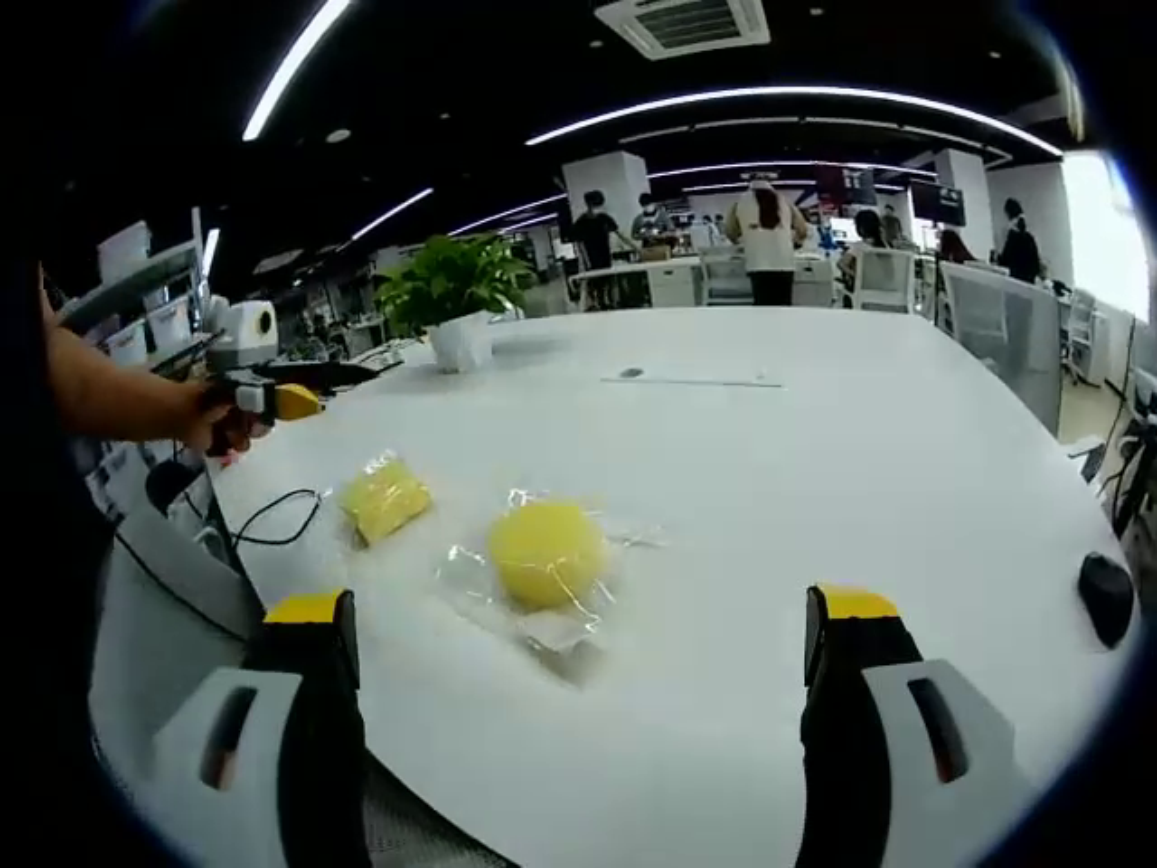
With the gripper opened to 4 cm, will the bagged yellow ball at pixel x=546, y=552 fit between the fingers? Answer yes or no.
No.
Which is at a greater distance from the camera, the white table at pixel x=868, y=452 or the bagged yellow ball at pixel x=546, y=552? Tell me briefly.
It's the white table.
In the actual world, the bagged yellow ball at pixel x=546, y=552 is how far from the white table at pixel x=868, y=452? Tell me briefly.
Roughly 33.2 cm.
